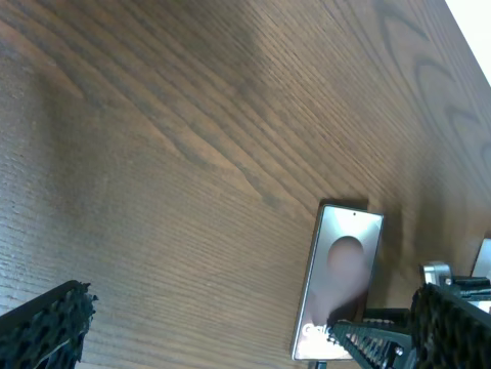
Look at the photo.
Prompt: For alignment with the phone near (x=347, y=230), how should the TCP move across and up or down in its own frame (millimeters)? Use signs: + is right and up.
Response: (+100, -129)

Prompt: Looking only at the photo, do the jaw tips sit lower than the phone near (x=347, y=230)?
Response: yes

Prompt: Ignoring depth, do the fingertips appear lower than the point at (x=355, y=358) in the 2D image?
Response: no

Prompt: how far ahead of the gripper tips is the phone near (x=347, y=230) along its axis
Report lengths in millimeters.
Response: 230

